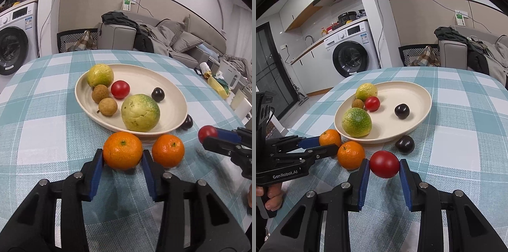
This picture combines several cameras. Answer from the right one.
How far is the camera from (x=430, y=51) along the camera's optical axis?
3.934 ft

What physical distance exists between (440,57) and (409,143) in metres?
1.128

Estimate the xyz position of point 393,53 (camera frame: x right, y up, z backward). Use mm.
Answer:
(127, 825, -1160)

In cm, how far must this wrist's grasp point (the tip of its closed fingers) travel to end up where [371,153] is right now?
5.7

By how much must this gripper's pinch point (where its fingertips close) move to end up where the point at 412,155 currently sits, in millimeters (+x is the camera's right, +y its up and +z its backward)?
(40, 4, -33)

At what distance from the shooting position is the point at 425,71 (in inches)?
15.16

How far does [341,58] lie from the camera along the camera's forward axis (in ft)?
3.970

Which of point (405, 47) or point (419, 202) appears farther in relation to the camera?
point (405, 47)

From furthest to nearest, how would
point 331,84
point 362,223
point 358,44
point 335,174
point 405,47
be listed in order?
point 331,84 → point 405,47 → point 358,44 → point 335,174 → point 362,223

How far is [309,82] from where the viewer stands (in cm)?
178.8

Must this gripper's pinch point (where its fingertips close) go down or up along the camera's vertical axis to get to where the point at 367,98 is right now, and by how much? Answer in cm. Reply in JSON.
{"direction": "up", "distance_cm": 10.3}

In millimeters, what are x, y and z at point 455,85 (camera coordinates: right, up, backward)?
(203, 117, -275)

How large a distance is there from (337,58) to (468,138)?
146.2 cm

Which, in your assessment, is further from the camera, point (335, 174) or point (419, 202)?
point (335, 174)

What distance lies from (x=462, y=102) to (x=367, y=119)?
20.7 centimetres

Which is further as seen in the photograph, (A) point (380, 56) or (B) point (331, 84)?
(B) point (331, 84)

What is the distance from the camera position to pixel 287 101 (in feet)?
5.766

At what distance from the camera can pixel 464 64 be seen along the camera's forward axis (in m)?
0.651

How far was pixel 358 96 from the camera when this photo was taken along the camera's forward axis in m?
0.263

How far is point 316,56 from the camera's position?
4.361 feet

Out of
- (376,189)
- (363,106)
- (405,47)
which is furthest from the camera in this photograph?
(405,47)

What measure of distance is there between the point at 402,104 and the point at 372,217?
179 mm

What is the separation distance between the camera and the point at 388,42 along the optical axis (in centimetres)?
101.5

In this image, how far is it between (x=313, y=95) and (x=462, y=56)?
240.6 cm

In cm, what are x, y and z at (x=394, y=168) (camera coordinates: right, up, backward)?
(1.2, -4.0, -10.8)

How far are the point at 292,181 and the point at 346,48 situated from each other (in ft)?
4.566

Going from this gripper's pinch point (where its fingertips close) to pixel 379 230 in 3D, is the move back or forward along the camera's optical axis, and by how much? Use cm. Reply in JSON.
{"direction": "back", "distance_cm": 3.2}
